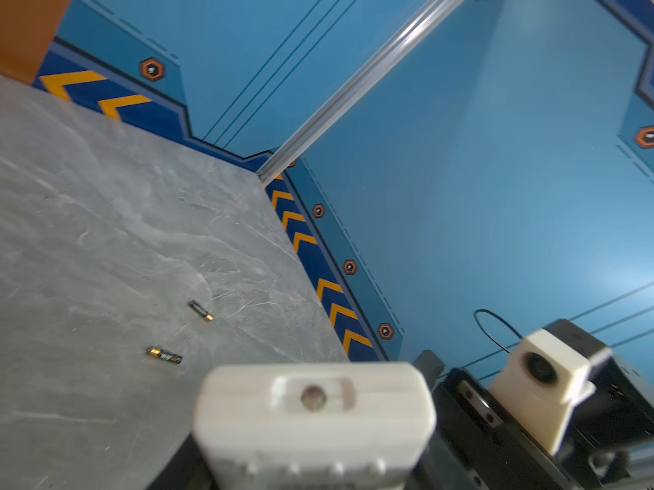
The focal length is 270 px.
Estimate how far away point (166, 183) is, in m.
0.55
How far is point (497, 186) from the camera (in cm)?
66.0
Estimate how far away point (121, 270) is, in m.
0.39
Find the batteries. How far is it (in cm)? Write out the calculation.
Location: (201, 310)
Endpoints: (189, 300), (211, 320)
Span in the image = √((211 − 189)² + (320 − 300)²) = 30 px
Real span ≈ 4.6 cm
Distance from the camera = focal length × real span ÷ span in the image = 270 × 4.6 ÷ 30 = 41.4 cm
